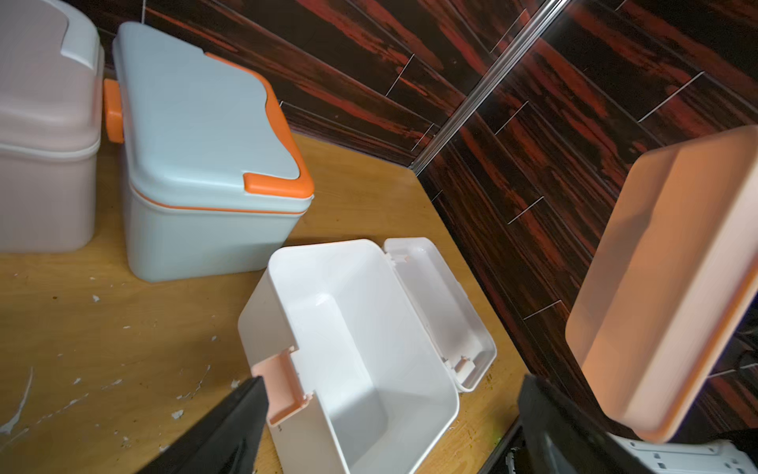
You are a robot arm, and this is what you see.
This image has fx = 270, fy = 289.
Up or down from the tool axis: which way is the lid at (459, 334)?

Shift down.

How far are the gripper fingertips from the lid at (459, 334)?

Estimated at 39 cm.

